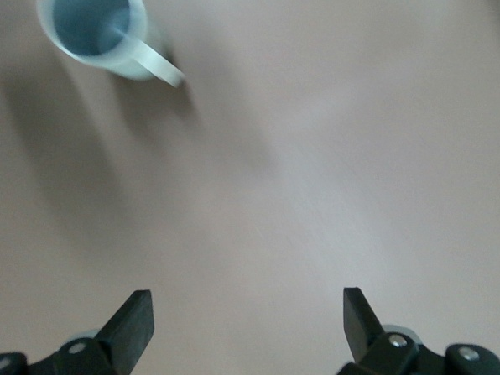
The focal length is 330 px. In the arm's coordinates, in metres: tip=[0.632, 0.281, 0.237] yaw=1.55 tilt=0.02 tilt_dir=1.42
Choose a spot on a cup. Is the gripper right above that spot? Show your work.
Cup: pixel (92, 13)
Spot straight below the gripper: (256, 202)
Gap right in the image ≈ -0.160 m
Gap up in the image ≈ 0.205 m
Image right, in the arm's axes = (cos(yaw), sin(yaw)) = (cos(1.55), sin(1.55)) = (0.021, 1.000)
Image up, in the arm's axes = (-sin(yaw), cos(yaw)) = (-1.000, 0.021)
Move = gap right × image right + gap up × image up = -0.160 × (0.021, 1.000) + 0.205 × (-1.000, 0.021) = (-0.208, -0.156) m
Goal = tip + move = (0.632, 0.281) + (-0.208, -0.156) = (0.424, 0.125) m
Length of the move = √((-0.208)² + (-0.156)²) = 0.260 m
Lined up (within 0.02 m)? 0.260 ≥ 0.02, so no
